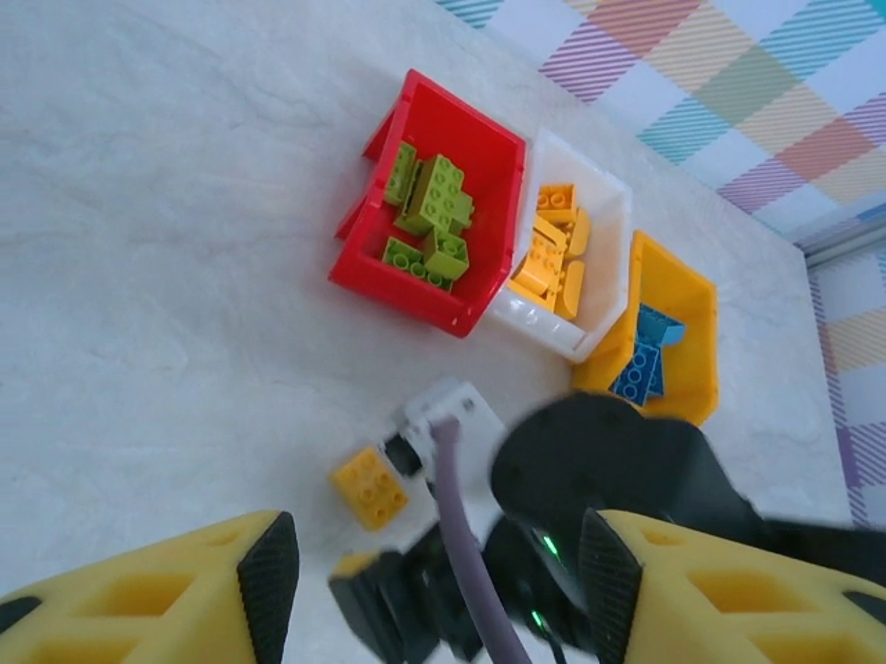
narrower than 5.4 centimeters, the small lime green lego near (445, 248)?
Yes.
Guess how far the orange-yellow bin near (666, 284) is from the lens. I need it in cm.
55.7 centimeters.
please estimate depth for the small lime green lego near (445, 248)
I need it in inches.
17.0 inches.
